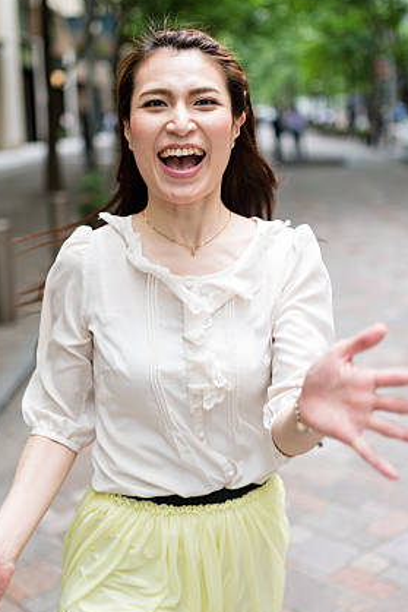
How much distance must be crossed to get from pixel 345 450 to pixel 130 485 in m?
3.37

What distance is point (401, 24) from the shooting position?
35950 millimetres

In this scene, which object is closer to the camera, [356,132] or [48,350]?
[48,350]

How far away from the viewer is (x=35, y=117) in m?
43.0

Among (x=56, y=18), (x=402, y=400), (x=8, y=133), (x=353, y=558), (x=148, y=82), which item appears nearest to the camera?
(x=402, y=400)

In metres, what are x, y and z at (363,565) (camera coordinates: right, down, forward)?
(0.67, 1.09, 3.91)

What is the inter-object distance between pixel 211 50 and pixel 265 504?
104cm

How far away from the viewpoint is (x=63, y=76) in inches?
631

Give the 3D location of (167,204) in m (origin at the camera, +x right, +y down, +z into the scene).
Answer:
(-0.08, -0.23, 2.07)

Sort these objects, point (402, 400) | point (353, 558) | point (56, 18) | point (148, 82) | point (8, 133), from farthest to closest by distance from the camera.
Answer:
point (56, 18)
point (8, 133)
point (353, 558)
point (148, 82)
point (402, 400)

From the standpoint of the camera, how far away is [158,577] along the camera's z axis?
6.69ft

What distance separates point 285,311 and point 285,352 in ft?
0.37

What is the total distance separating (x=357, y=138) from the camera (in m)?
49.6

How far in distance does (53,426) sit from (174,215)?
535mm

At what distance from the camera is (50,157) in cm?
1710

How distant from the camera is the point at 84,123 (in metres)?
25.6

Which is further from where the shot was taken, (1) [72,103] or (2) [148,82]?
(1) [72,103]

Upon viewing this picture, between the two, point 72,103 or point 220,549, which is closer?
point 220,549

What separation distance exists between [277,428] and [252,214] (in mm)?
697

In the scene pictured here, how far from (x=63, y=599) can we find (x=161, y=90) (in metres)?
1.14

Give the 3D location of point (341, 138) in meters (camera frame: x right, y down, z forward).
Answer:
(8.06, -9.82, 53.91)

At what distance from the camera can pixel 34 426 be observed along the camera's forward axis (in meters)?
2.06

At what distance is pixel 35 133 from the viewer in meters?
43.7
